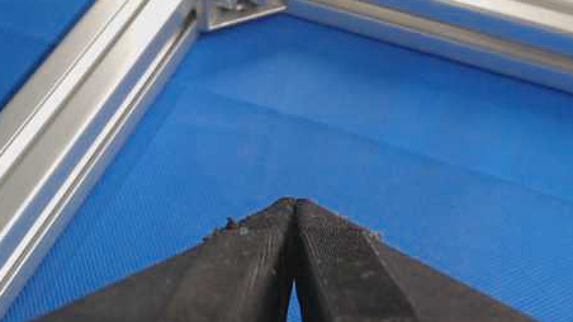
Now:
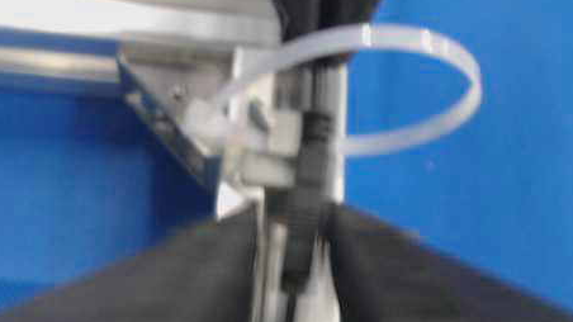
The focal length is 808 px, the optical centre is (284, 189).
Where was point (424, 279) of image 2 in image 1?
on the gripper
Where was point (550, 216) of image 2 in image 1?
out of view
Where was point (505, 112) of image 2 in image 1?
out of view
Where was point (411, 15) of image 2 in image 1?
out of view
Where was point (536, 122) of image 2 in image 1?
out of view
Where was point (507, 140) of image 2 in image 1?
out of view
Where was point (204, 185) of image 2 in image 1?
out of view
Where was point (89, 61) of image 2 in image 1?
out of view
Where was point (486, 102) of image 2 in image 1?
out of view
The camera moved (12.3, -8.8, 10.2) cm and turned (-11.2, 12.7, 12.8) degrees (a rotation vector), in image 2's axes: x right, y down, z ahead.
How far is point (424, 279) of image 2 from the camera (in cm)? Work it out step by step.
Match in image 1: it moves with the camera, so can't triangulate
Estimated depth ≈ 9.1 cm
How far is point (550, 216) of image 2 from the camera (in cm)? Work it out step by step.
Match in image 1: out of view, so can't triangulate
Estimated depth ≈ 22.1 cm
